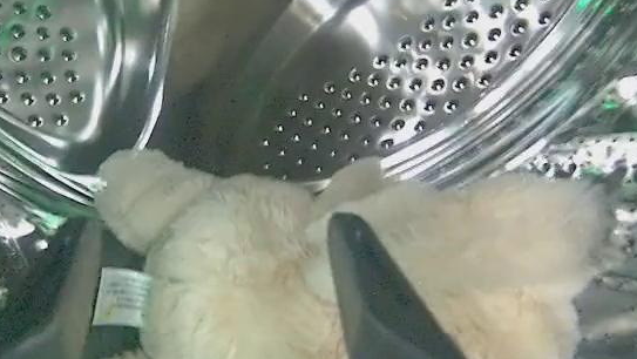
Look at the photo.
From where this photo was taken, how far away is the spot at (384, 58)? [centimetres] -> 40.0 cm
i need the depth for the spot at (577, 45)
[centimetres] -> 40.8 cm
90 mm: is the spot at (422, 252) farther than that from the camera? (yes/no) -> yes
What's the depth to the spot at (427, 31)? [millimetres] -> 396 mm
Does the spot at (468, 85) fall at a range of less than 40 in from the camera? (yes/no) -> yes
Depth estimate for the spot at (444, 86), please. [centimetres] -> 40.2 cm
